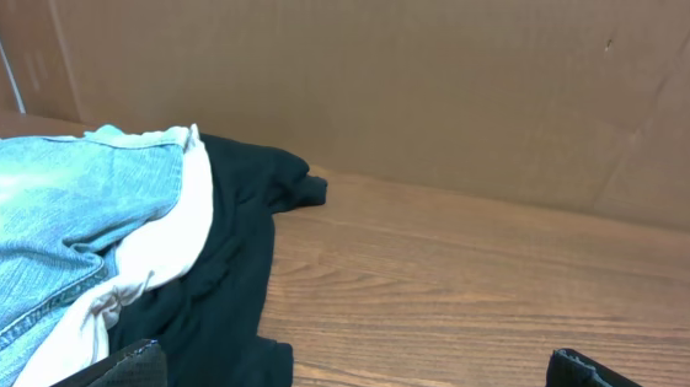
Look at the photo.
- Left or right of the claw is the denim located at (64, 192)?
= left
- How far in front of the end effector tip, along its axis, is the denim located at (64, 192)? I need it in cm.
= 24.5
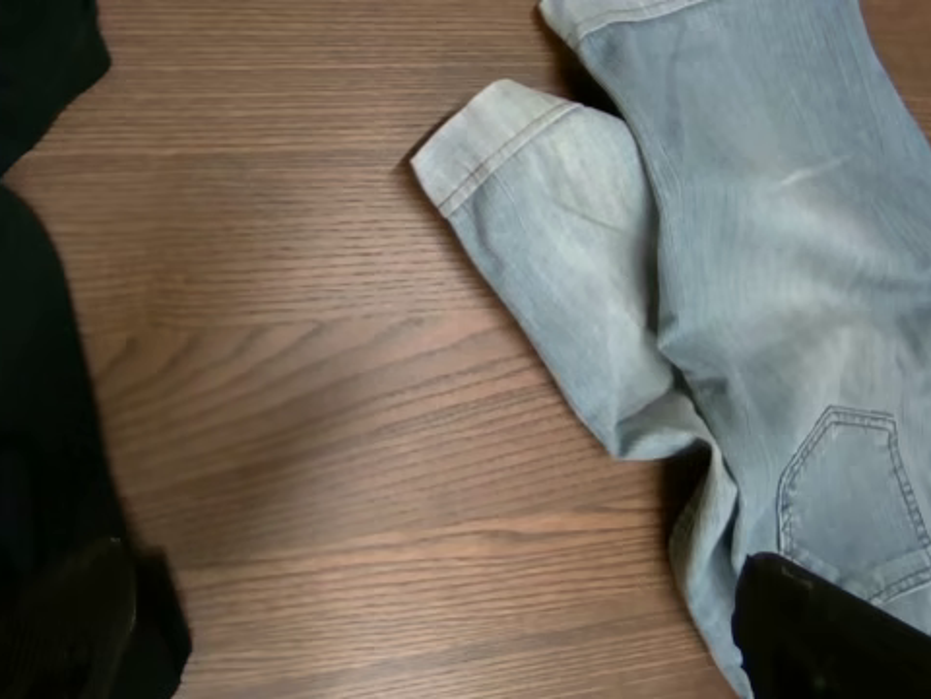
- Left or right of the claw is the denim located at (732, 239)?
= right
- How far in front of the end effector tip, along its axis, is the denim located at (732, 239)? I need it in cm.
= 31.0
